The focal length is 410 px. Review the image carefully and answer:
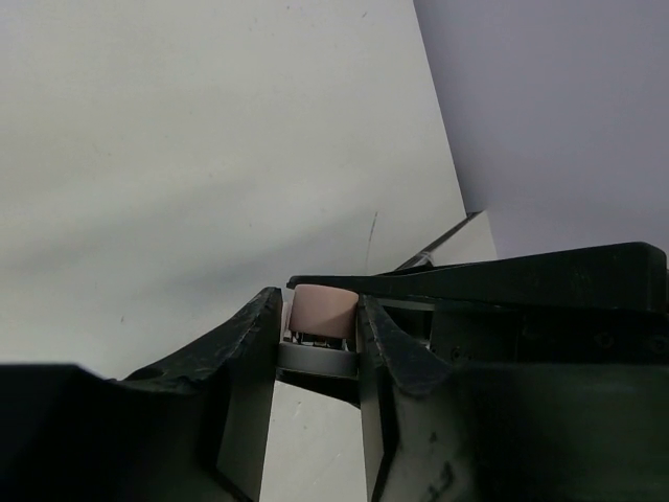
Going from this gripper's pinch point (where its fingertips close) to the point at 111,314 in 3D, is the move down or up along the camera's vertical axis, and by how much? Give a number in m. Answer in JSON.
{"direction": "down", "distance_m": 0.032}

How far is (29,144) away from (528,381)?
366mm

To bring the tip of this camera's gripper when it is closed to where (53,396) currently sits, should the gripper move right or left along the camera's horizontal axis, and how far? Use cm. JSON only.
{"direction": "left", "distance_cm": 1.6}

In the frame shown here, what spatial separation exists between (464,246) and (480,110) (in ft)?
0.731

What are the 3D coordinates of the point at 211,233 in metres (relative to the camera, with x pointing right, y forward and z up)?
(-0.117, 0.389, 0.020)

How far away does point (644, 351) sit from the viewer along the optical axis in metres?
0.122

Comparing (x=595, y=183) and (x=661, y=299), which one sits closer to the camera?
(x=661, y=299)

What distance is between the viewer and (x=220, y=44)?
1.307 feet

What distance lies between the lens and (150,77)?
0.353 metres

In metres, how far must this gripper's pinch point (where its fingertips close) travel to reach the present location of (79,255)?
0.254

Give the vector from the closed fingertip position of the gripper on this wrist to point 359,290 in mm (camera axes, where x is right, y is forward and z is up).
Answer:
(15, 6, 3)

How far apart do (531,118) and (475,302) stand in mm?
581

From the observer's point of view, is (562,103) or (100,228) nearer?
(100,228)

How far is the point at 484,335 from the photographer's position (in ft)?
0.556

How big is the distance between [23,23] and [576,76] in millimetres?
619

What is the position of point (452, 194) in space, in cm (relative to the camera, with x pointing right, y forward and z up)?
(19.2, 67.1, 9.9)

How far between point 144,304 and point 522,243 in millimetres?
614

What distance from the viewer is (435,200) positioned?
25.12 inches

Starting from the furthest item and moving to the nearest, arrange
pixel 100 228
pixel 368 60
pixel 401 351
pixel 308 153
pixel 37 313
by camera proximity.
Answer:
pixel 368 60, pixel 308 153, pixel 100 228, pixel 37 313, pixel 401 351

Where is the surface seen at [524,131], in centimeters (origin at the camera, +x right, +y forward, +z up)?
(29.4, 63.2, 19.1)

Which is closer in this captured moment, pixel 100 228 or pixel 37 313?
pixel 37 313

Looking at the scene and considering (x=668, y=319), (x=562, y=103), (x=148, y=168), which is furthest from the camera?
(x=562, y=103)

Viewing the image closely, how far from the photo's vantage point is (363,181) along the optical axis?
52.9cm

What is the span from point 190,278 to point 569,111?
0.556 meters

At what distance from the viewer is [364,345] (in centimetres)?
9.3

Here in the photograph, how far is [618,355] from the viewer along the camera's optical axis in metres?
0.127

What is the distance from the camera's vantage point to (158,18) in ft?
1.178
